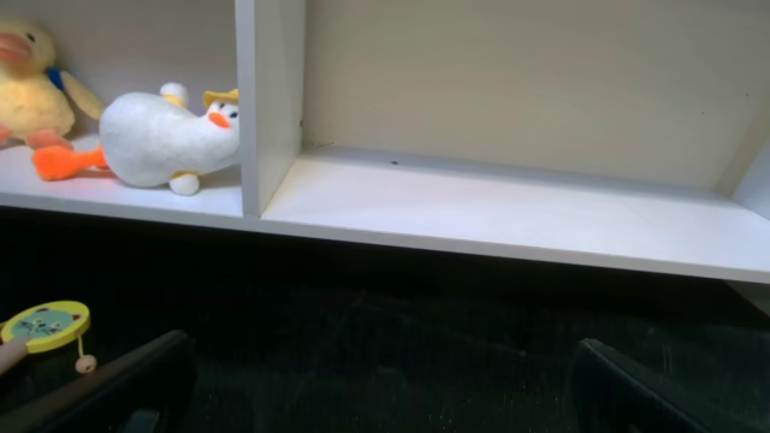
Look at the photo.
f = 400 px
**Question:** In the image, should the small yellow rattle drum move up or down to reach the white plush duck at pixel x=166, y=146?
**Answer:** Up

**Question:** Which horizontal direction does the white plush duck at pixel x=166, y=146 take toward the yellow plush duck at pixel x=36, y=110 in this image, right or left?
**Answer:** Left

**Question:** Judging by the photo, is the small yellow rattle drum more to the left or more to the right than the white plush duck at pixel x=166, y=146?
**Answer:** Left

